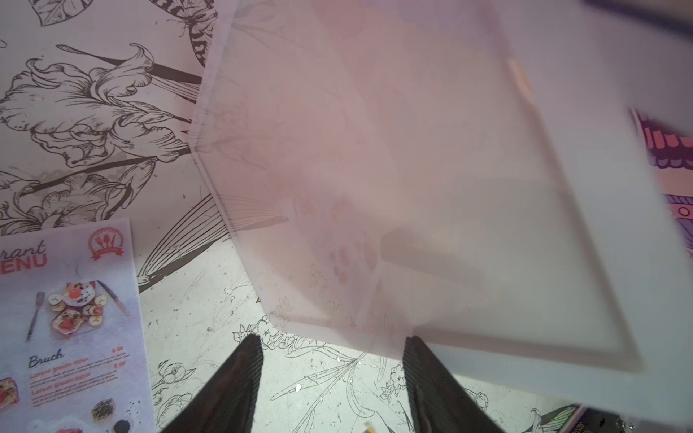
Say the depth of the point at [57, 273]. Measure in cm. Answer: 16.7 cm
Say the depth of the point at [242, 241]. Measure in cm. Answer: 19.6 cm
Say the depth of the point at [76, 269]. Measure in cm. Answer: 17.1 cm
Say the depth of the point at [121, 32]. Measure in cm. Answer: 20.4 cm
Say the depth of the point at [117, 287]. Measure in cm. Answer: 17.9 cm
